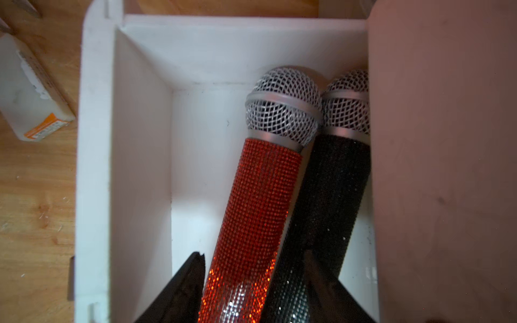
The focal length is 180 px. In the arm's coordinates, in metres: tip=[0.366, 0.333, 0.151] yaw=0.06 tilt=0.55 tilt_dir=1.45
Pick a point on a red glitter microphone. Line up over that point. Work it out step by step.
Red glitter microphone: pixel (284, 116)
Spot straight below the gripper: (255, 261)
Error right in the image ≈ 0.014 m
Error up in the image ≈ 0.071 m
Image right, in the arm's axes = (cos(yaw), sin(yaw)) = (cos(0.06), sin(0.06)) = (0.998, 0.060)
Image up, in the arm's axes = (-sin(yaw), cos(yaw)) = (-0.060, 0.998)
Move = error right × image right + error up × image up = 0.014 × (0.998, 0.060) + 0.071 × (-0.060, 0.998) = (0.010, 0.072) m
Goal = tip + move = (0.366, 0.333) + (0.010, 0.072) = (0.376, 0.405) m
Length of the move = √(0.010² + 0.072²) = 0.073 m
Already lined up (within 0.02 m)? 0.073 ≥ 0.02, so no
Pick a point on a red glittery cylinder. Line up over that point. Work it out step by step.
Red glittery cylinder: pixel (237, 310)
Spot straight below the gripper: (255, 261)
Error right in the image ≈ -0.009 m
Error up in the image ≈ -0.022 m
Image right, in the arm's axes = (cos(yaw), sin(yaw)) = (cos(0.06), sin(0.06)) = (0.998, 0.060)
Image up, in the arm's axes = (-sin(yaw), cos(yaw)) = (-0.060, 0.998)
Move = error right × image right + error up × image up = -0.009 × (0.998, 0.060) + (-0.022) × (-0.060, 0.998) = (-0.008, -0.022) m
Goal = tip + move = (0.366, 0.333) + (-0.008, -0.022) = (0.358, 0.311) m
Length of the move = √((-0.008)² + (-0.022)²) = 0.023 m
Already lined up (within 0.02 m)? 0.023 ≥ 0.02, so no
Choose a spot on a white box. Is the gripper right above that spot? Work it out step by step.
White box: pixel (171, 72)
Spot straight below the gripper: (255, 261)
Error right in the image ≈ -0.056 m
Error up in the image ≈ 0.105 m
Image right, in the arm's axes = (cos(yaw), sin(yaw)) = (cos(0.06), sin(0.06)) = (0.998, 0.060)
Image up, in the arm's axes = (-sin(yaw), cos(yaw)) = (-0.060, 0.998)
Move = error right × image right + error up × image up = -0.056 × (0.998, 0.060) + 0.105 × (-0.060, 0.998) = (-0.062, 0.101) m
Goal = tip + move = (0.366, 0.333) + (-0.062, 0.101) = (0.304, 0.434) m
Length of the move = √((-0.062)² + 0.101²) = 0.119 m
Lined up (within 0.02 m)? 0.119 ≥ 0.02, so no
